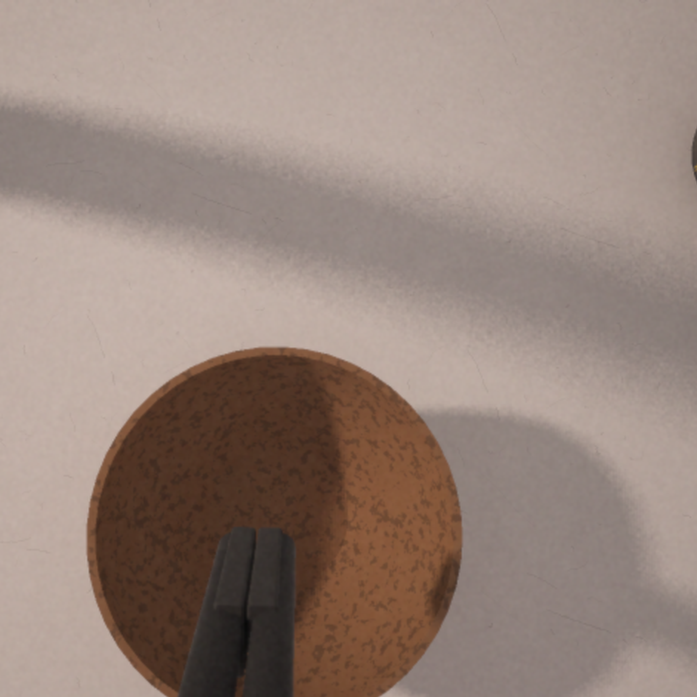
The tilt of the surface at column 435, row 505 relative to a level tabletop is 74 deg.
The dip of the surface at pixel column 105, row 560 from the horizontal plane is 81 deg.
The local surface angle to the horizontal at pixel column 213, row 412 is 57 deg.
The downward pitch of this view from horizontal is 77 deg.
